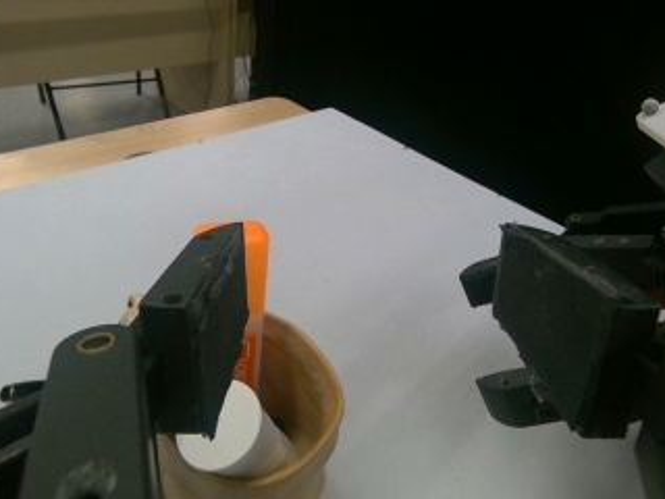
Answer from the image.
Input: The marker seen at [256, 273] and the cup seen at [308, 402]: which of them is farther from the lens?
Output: cup
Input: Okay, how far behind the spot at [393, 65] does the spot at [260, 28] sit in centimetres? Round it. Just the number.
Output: 21
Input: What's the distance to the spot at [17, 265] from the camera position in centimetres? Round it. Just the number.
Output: 30
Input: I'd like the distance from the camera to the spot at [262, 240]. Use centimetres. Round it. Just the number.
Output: 16
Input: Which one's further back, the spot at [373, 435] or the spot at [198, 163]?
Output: spot at [198, 163]
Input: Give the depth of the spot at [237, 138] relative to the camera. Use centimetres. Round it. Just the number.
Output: 49
